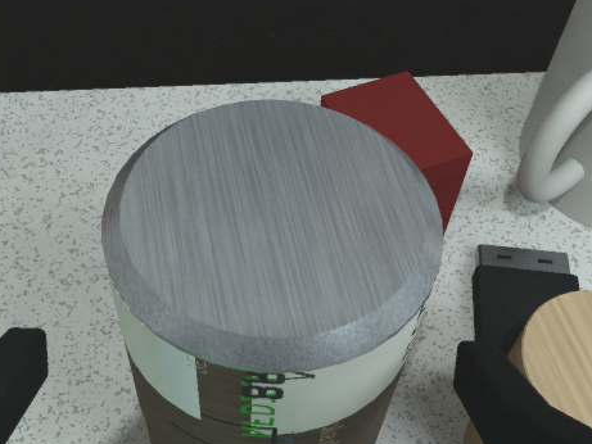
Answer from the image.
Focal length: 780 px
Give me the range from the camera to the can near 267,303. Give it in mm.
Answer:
Around 134 millimetres.
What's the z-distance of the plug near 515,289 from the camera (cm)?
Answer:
It's 27.7 centimetres away.
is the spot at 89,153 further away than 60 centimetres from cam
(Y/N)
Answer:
N
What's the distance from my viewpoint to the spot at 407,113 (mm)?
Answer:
Approximately 270 millimetres.
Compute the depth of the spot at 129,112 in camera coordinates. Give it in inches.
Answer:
It's about 13.1 inches away.
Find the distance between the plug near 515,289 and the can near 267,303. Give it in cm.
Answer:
Around 16.6 centimetres.
